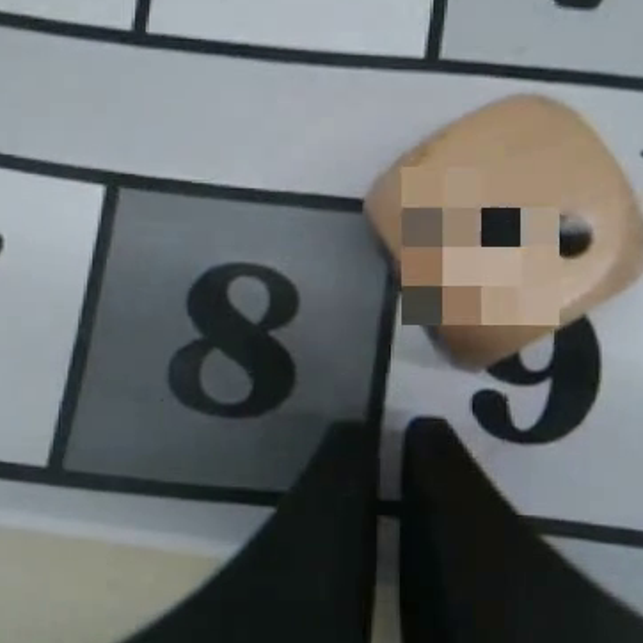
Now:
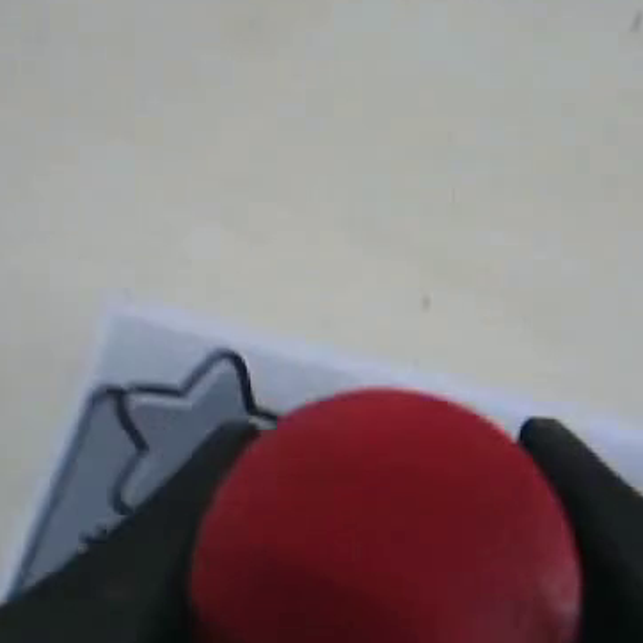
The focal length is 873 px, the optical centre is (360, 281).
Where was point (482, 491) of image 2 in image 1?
moved
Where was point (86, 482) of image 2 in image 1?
out of view
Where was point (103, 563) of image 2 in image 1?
on the gripper
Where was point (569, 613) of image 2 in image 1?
on the gripper
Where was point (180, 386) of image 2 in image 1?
out of view
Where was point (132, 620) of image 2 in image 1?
on the gripper
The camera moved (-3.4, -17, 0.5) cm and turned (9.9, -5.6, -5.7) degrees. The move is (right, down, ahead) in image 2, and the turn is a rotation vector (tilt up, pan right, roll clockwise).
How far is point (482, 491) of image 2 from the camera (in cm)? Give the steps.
In image 1: it moved, so can't triangulate
Depth ≈ 8.3 cm
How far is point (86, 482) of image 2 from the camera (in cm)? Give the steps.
In image 1: out of view, so can't triangulate
Depth ≈ 18.0 cm
